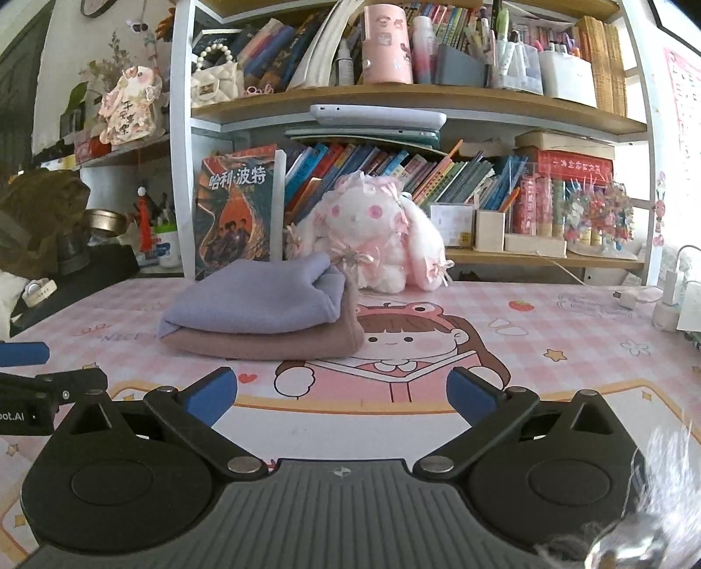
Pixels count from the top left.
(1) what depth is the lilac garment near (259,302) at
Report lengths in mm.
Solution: 306 millimetres
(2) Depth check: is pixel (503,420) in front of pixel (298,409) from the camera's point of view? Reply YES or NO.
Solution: YES
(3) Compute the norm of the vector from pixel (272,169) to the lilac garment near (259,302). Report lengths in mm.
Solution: 287 millimetres
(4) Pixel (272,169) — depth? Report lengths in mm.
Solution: 500 millimetres
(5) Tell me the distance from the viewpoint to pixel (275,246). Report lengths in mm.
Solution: 523 millimetres
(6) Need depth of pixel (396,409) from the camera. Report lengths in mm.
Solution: 232 millimetres
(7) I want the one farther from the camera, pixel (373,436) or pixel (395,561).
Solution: Pixel (373,436)
